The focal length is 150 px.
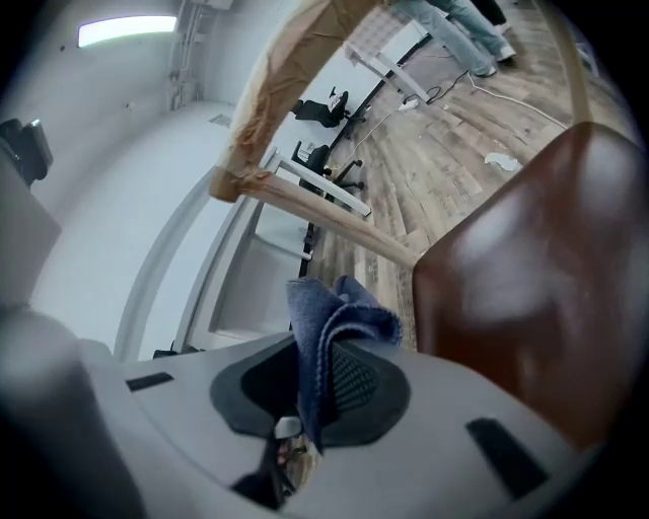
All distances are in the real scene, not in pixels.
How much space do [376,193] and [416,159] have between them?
35.0cm

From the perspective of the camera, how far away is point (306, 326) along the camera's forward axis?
0.289ft

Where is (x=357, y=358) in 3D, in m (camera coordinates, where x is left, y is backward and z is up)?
(-0.019, -0.063, -0.046)

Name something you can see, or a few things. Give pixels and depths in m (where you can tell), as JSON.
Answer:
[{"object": "cloth", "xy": [344, 315], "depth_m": 0.091}, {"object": "seat", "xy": [536, 274]}]

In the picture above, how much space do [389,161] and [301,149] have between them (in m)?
1.924

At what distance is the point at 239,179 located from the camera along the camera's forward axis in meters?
0.107

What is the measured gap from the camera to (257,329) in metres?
1.239

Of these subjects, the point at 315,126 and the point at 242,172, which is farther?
the point at 315,126

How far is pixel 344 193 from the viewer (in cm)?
93.2

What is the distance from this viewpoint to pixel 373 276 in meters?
0.807

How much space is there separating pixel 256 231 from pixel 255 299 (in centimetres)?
70.3

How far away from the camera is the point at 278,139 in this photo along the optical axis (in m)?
2.310

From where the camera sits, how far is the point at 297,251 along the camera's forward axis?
5.587 feet

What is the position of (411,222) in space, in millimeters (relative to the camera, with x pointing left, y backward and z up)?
(-468, -683, 184)

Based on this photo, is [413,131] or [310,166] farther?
[310,166]

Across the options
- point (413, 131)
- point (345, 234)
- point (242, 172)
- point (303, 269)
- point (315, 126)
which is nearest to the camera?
point (242, 172)

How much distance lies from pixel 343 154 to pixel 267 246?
5.711 ft

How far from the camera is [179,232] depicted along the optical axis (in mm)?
1162
